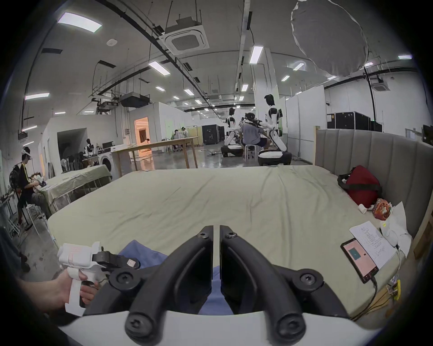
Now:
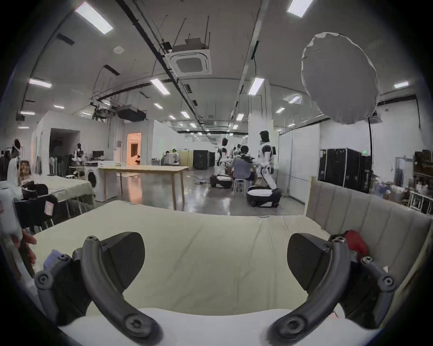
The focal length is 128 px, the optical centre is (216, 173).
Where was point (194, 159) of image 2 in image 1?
[203, 135]
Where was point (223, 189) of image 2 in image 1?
[234, 158]
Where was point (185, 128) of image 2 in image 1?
[191, 106]
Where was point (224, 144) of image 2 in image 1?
[231, 113]
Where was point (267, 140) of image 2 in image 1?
[273, 103]
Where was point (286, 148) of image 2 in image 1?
[293, 112]
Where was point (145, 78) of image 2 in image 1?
[142, 63]
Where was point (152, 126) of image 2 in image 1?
[157, 108]
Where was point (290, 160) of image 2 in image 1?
[299, 123]
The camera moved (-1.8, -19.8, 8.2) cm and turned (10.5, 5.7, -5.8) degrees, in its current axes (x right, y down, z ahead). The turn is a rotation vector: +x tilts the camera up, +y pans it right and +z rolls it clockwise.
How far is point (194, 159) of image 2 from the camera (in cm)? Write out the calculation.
Same point in image 1: (203, 135)
Lens distortion: small
Corrected for the turn = (203, 135) rotated by (-10.5, -5.7, 5.8) degrees = (193, 157)
Disparity in y = 157 − 159 = -2 px, too small to triangulate
Depth ≈ 813.1 cm
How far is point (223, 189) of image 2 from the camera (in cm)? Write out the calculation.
Same point in image 1: (234, 158)
Lens distortion: small
Corrected for the turn = (234, 158) rotated by (-10.5, -5.7, 5.8) degrees = (221, 183)
Disparity in y = 183 − 189 = -6 px, too small to triangulate
Depth ≈ 376.4 cm
